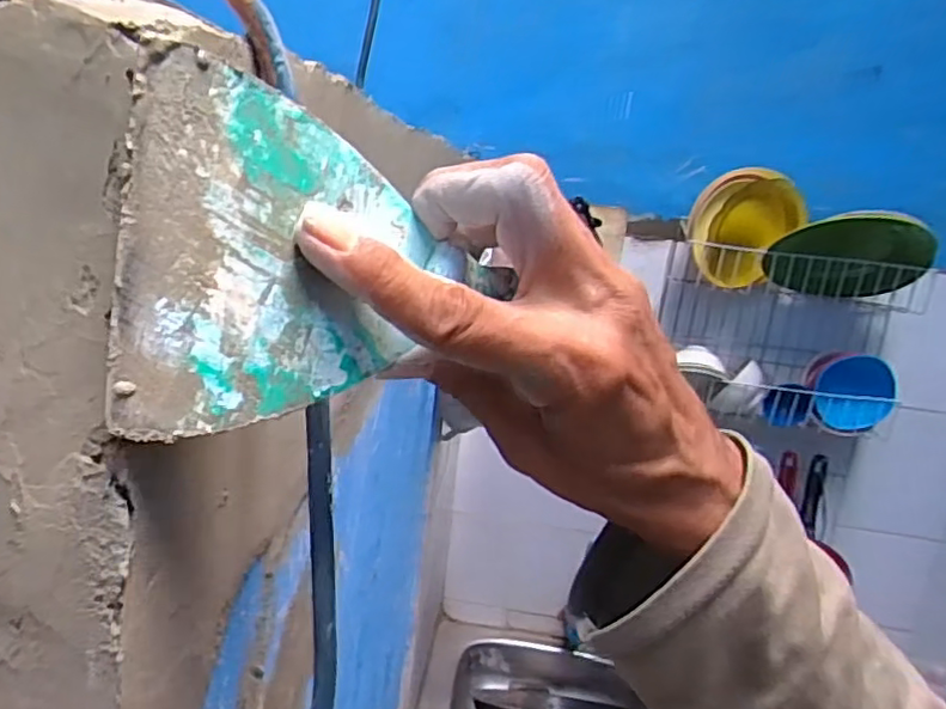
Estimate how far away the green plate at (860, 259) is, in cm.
123.8
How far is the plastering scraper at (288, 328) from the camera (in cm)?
20.8
